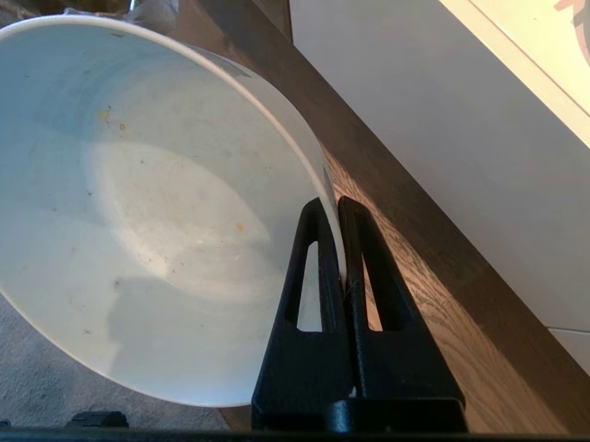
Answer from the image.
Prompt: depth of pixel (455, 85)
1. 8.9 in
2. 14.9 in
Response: 2. 14.9 in

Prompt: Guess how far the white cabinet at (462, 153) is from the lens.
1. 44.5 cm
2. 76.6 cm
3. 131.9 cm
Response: 1. 44.5 cm

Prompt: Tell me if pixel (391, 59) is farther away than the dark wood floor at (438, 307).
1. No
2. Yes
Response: 1. No

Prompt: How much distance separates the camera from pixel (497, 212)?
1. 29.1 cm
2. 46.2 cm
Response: 2. 46.2 cm

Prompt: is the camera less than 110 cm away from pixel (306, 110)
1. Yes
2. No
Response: 1. Yes

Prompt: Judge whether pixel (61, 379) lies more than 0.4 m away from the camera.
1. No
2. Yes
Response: 2. Yes

